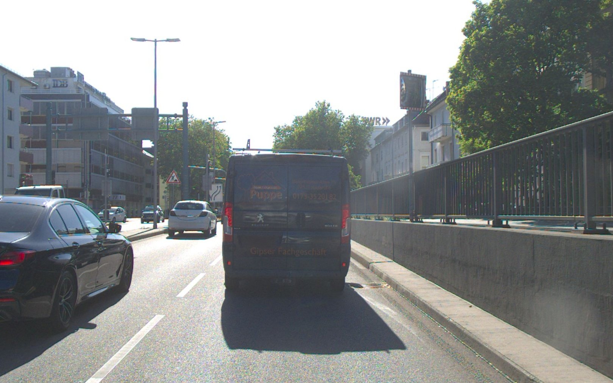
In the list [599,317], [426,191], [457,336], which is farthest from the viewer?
[426,191]

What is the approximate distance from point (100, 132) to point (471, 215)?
33430 millimetres

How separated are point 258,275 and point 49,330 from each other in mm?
3445

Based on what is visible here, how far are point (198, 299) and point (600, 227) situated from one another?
573cm

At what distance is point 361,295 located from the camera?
9.78 metres

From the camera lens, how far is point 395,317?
801 cm

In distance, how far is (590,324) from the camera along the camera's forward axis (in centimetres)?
519

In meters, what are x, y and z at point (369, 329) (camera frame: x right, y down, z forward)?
(0.75, 1.56, 7.27)

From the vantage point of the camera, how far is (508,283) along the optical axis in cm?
698

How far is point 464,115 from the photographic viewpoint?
1256 inches

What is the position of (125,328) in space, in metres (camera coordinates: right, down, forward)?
(-2.11, 1.53, 7.11)

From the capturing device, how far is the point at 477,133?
1268 inches

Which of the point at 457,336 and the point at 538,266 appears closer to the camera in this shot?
the point at 538,266

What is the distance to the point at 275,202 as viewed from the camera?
30.6ft

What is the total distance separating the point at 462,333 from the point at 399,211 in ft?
26.7

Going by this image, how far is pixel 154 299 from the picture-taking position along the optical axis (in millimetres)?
9195

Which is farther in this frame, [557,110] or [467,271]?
[557,110]

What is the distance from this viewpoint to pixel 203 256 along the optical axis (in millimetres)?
16236

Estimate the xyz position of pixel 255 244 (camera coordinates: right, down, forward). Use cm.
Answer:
(-78, 77, 932)

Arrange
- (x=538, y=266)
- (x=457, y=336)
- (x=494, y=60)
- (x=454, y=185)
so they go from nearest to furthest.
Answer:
(x=538, y=266)
(x=457, y=336)
(x=454, y=185)
(x=494, y=60)

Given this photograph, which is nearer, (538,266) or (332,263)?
(538,266)

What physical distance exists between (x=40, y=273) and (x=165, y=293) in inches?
146

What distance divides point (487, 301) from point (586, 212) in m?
2.19
